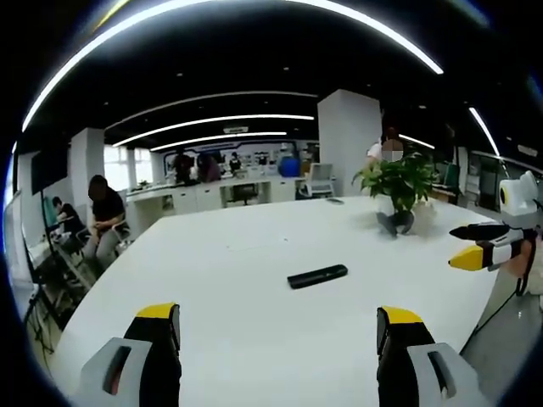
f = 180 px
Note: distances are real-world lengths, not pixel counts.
How far is point 303,229 to point 287,149? Answer: 419.7 centimeters
How far is point 354,189 to point 254,284? Answer: 263.5 centimeters
How far is point 315,318 to point 424,196? Answer: 68.6 centimeters
Quick one: depth of point 303,229? Answer: 71.5 centimeters
If I'm looking through this camera, how far away is point 354,189? Answer: 265.0 centimeters
Which is nearer to us in this shot, point 287,149 or point 424,196? Answer: point 424,196
Give me the range from the camera to point 254,284. Answer: 40.0 centimeters
